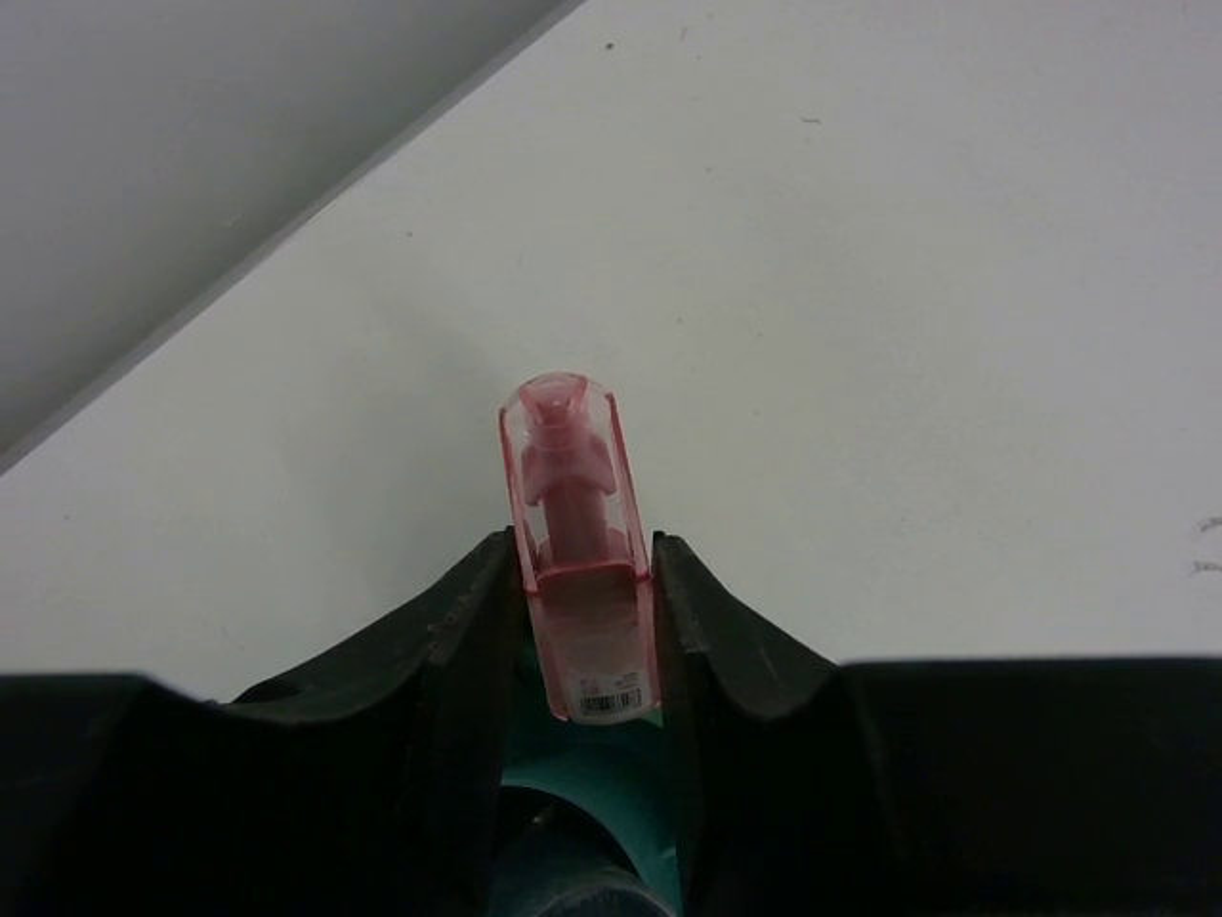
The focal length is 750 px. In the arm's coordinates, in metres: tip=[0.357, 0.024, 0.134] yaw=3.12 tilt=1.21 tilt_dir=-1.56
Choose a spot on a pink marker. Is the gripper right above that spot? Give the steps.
Pink marker: at (573, 553)
Where the gripper would land: (584, 552)
Offset right in the image ≈ 0.000 m
Offset up in the image ≈ -0.003 m
Image right, in the arm's axes = (cos(yaw), sin(yaw)) = (cos(3.12), sin(3.12)) = (-1.000, 0.022)
Image up, in the arm's axes = (-sin(yaw), cos(yaw)) = (-0.022, -1.000)
Move = offset right × image right + offset up × image up = 0.000 × (-1.000, 0.022) + (-0.003) × (-0.022, -1.000) = (0.000, 0.003) m
New position = tip + move = (0.357, 0.024) + (0.000, 0.003) = (0.357, 0.027) m
Length of the move = √(0.000² + 0.003²) = 0.003 m
Lined up (within 0.02 m)? 0.003 < 0.02, so yes
